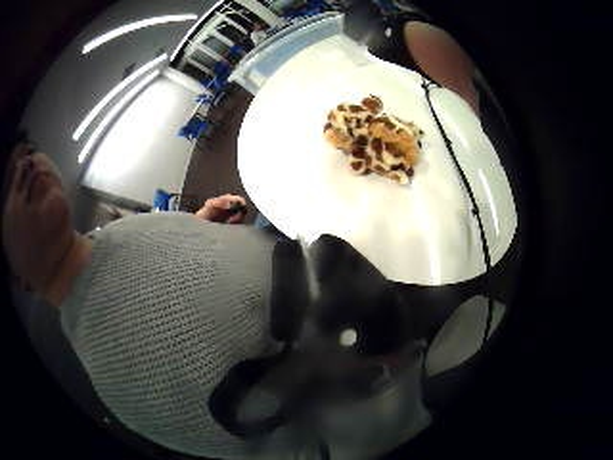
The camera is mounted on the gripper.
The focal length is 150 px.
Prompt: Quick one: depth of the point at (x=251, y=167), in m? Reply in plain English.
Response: Close to 0.435 m.

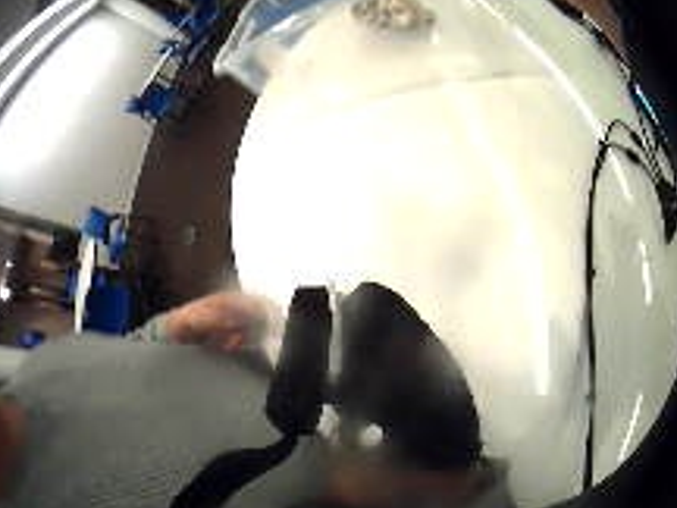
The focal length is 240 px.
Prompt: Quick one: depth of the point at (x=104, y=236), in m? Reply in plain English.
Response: Close to 1.955 m.

